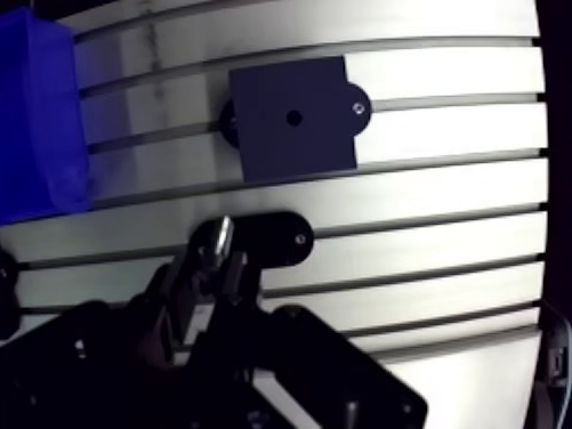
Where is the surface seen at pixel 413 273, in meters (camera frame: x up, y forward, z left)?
(-0.052, 0.379, -0.115)

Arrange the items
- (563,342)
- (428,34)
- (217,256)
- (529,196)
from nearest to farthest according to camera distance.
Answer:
(217,256) < (428,34) < (529,196) < (563,342)

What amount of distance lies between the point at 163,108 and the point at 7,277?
0.797 feet

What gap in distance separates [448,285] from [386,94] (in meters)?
0.179

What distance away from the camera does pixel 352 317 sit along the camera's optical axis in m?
0.387

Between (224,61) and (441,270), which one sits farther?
(441,270)

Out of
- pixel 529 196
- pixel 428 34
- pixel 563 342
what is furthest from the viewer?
pixel 563 342

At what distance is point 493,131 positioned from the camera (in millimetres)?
338

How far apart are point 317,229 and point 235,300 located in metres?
0.241

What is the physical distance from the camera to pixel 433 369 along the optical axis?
1.274 ft

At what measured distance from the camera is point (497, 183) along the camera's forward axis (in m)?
0.350

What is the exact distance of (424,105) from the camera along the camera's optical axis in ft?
1.121

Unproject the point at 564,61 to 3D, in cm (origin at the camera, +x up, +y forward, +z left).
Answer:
(50.5, 114.5, -90.0)

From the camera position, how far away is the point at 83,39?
1.096 feet

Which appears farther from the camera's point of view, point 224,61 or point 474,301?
point 474,301

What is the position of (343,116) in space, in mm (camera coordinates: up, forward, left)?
(62, 273, -36)

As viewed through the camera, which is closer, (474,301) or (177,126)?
(177,126)

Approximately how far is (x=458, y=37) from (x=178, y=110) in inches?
9.48

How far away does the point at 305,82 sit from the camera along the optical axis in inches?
10.56

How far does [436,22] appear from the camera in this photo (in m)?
0.317

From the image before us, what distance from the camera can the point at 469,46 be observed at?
326 mm

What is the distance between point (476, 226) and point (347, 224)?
0.383 ft

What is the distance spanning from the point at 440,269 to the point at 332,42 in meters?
0.218
